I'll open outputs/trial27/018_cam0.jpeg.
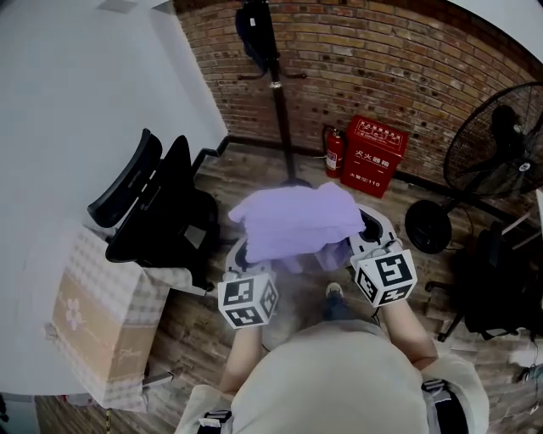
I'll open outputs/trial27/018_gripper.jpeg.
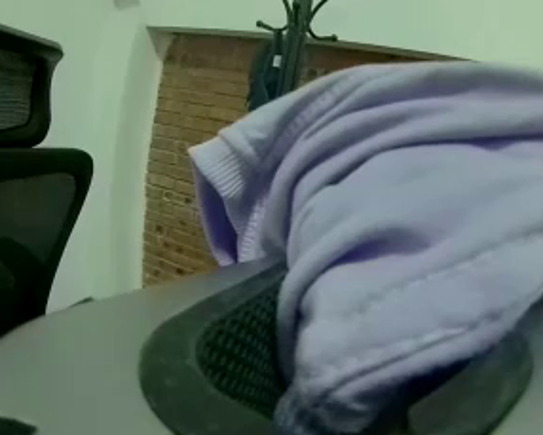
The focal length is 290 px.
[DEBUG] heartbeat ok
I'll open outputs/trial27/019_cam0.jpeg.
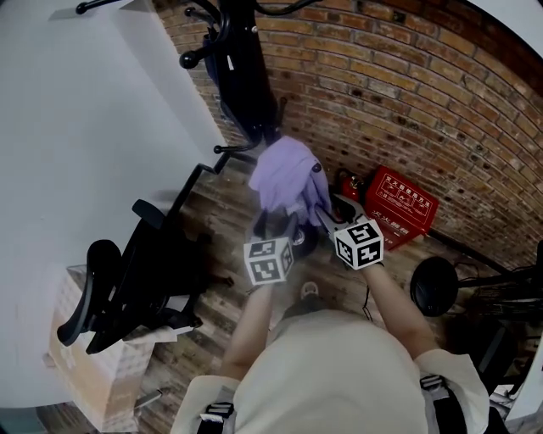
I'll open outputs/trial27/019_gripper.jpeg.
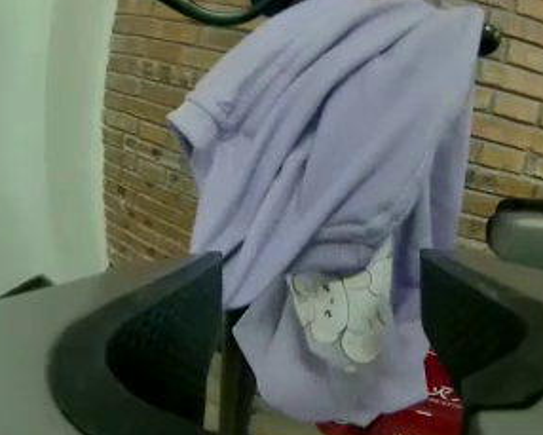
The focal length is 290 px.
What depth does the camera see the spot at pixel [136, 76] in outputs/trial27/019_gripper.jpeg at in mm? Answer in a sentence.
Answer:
I'd say 745 millimetres.
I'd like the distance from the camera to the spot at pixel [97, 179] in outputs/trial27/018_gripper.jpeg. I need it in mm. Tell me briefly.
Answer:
Looks like 1193 millimetres.
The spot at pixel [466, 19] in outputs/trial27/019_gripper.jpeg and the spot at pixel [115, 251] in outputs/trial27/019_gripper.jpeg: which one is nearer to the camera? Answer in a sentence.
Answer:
The spot at pixel [466, 19] in outputs/trial27/019_gripper.jpeg sits closer.
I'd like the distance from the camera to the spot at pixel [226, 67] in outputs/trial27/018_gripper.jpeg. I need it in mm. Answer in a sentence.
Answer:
The depth is 1113 millimetres.
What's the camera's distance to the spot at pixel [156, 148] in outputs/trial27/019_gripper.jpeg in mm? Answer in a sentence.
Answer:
Its depth is about 811 millimetres.
